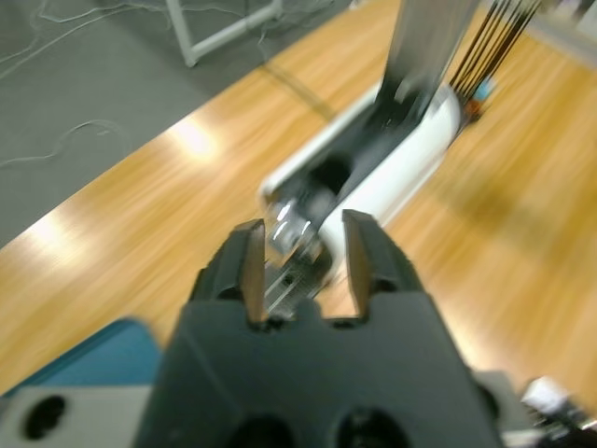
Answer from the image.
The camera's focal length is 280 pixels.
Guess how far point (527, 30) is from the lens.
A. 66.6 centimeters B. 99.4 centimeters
A

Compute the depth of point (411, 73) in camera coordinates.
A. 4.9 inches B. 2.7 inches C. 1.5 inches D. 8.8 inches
D

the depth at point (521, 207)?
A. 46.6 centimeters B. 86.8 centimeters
A

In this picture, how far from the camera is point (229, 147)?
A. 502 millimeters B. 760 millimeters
A

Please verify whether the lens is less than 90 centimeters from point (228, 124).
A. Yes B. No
A

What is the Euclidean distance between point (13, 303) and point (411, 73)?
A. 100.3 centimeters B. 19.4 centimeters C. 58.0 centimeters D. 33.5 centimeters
C

